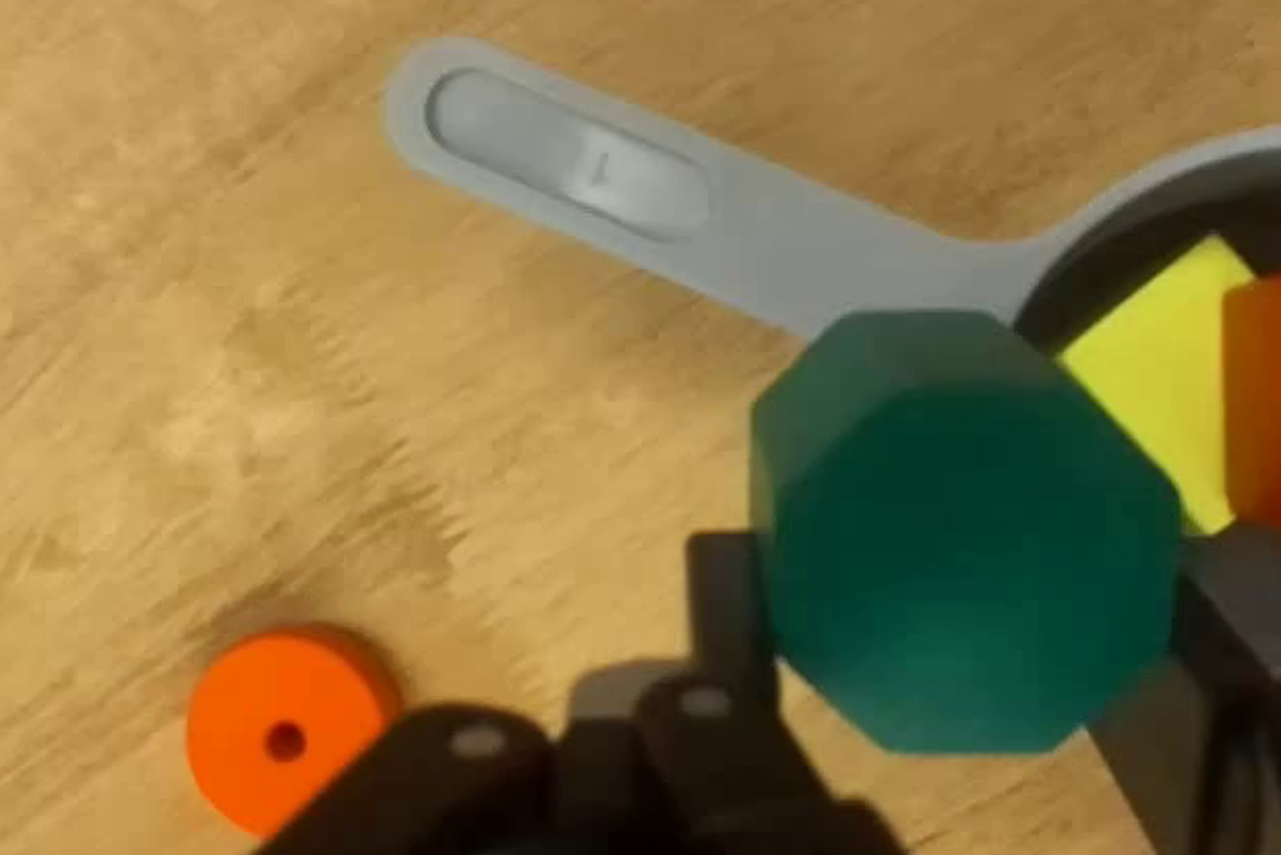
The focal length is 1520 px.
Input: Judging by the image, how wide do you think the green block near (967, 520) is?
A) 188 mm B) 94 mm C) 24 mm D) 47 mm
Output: D) 47 mm
